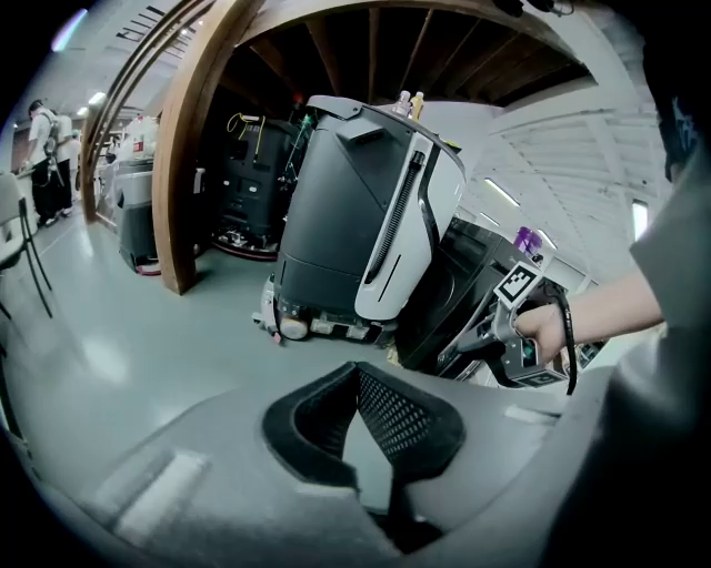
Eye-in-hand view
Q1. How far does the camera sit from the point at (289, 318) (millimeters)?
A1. 774

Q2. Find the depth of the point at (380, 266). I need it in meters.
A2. 0.657

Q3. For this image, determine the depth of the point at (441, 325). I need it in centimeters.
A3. 71.5

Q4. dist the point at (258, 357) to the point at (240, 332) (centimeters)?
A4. 16.9

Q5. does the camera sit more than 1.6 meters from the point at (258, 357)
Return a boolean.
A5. False

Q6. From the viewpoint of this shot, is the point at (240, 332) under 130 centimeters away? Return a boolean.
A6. True

